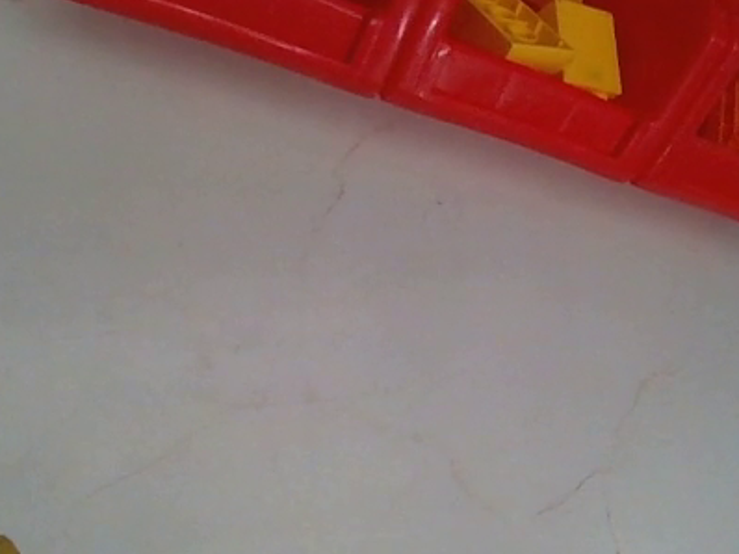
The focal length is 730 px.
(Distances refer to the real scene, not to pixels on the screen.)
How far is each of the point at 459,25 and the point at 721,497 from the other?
0.799 feet

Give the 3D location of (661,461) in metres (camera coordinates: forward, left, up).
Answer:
(0.322, -0.131, -0.083)

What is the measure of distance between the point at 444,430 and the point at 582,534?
0.252 feet

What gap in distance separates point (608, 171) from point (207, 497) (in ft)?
0.670

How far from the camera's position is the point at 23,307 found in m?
0.223

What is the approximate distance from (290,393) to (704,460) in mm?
205

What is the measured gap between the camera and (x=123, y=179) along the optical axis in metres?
0.245

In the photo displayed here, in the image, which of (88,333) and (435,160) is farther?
(435,160)

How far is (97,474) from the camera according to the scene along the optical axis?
0.221 m

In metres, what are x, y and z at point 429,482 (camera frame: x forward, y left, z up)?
(0.270, -0.023, -0.077)

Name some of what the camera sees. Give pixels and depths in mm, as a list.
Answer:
- tray [247,13]: 239 mm

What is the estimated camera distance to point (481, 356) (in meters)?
0.292

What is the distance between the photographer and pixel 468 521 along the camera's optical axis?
0.896 ft

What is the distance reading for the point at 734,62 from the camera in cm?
28.4

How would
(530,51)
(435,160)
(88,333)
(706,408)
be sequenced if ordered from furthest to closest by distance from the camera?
(706,408) > (435,160) > (530,51) > (88,333)

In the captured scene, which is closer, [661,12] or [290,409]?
[290,409]

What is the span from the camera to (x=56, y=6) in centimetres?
24.8

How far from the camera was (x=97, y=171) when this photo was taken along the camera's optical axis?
0.242m
